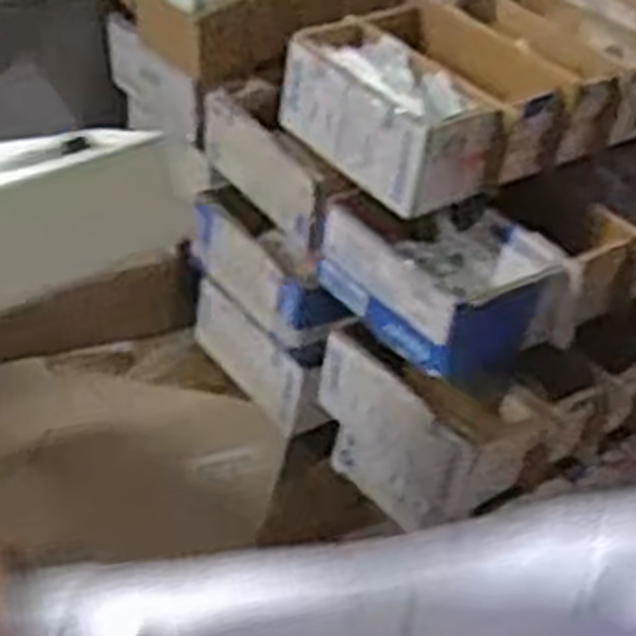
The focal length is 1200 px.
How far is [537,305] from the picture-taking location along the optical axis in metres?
0.882

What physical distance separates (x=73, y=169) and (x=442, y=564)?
0.751ft

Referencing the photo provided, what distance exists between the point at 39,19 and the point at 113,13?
72 mm

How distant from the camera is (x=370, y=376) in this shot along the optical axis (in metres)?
0.881

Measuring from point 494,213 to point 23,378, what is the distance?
44.3cm

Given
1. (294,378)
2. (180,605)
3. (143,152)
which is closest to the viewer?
(180,605)

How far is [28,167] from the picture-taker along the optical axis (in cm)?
46.0

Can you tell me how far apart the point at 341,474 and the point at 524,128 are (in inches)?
12.63

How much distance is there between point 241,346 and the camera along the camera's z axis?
3.434 ft

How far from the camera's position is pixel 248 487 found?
3.241 ft

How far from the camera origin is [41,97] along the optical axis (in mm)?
1129

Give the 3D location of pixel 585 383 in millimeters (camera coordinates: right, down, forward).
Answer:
(203, 51, 931)

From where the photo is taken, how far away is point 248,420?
1064 mm

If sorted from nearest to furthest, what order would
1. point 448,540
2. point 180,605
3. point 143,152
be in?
point 180,605
point 448,540
point 143,152

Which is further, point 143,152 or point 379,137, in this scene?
point 379,137

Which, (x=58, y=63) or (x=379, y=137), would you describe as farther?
(x=58, y=63)

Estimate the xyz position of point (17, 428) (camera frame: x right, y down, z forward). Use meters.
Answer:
(-0.258, 0.094, 1.010)

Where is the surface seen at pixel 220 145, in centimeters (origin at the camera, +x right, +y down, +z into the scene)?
(-8.5, -15.0, 104.1)

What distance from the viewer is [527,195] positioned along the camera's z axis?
0.909 metres

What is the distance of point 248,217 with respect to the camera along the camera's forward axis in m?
1.036

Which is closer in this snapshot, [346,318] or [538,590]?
[538,590]

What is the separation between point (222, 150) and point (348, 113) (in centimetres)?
18.1

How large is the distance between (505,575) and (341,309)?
623 millimetres
